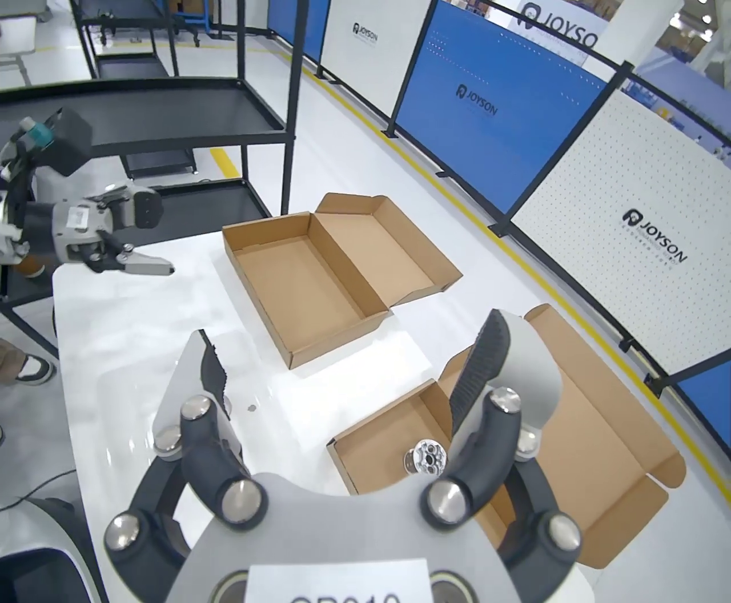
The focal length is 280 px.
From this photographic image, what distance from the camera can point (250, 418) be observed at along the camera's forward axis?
430 millimetres

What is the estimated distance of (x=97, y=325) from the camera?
1.438ft

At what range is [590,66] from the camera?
3.770 feet

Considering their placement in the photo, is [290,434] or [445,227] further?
[445,227]

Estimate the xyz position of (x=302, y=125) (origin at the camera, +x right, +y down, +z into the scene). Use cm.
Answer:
(-39.8, -120.3, 182.0)

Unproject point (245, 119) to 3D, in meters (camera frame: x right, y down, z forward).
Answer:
(-0.281, -0.445, 0.642)

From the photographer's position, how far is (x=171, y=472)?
0.075 meters

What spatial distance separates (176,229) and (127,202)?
0.481 meters

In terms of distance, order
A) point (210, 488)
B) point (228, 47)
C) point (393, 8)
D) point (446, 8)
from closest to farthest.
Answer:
1. point (210, 488)
2. point (446, 8)
3. point (393, 8)
4. point (228, 47)

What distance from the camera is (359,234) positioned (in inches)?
25.70

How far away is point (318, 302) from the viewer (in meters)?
0.575

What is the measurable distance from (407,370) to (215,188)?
856 mm

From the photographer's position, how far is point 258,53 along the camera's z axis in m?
2.619

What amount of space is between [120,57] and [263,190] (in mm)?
1396

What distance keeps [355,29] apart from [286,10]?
1.434 meters

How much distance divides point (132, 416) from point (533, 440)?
506mm

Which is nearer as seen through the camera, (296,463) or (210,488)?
(210,488)

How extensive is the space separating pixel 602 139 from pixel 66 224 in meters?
1.875

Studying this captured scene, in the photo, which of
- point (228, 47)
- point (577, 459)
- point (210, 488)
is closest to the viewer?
point (210, 488)

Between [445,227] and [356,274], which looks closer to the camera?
[356,274]

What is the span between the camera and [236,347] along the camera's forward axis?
48.4 centimetres

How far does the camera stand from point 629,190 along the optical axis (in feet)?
3.957

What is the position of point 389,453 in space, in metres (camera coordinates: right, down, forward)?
(0.045, 0.242, 0.448)
